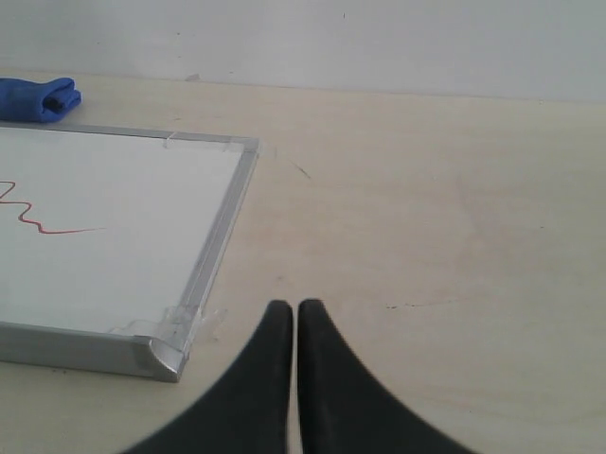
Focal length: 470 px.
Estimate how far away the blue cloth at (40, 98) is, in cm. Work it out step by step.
Actual size ≈ 4.9 cm
Edge pixels: (40, 83), (40, 122)
Size in pixels = 122 - 83 = 39 px
Distance from the camera = focal length · actual size / size in pixels = 470 · 4.9 / 39 = 59.1 cm
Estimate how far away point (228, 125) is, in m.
0.567
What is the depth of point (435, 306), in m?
0.341
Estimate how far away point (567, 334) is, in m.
0.323
